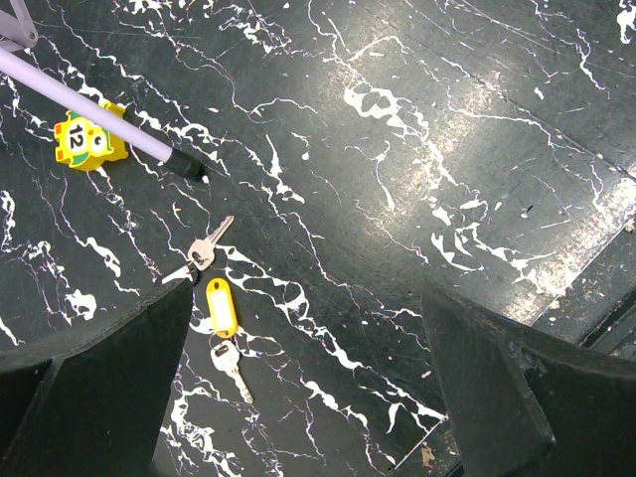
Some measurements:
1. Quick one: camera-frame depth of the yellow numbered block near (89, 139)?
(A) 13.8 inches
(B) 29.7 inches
A
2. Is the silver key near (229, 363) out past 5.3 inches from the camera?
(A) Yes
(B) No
A
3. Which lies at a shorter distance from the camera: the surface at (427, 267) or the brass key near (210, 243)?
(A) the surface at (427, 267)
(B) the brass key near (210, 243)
A
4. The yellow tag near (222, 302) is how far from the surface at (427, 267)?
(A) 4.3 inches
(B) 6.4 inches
B
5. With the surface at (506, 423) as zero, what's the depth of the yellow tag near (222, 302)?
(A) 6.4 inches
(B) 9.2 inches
B
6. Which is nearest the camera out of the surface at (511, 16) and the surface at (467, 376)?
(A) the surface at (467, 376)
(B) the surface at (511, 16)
A
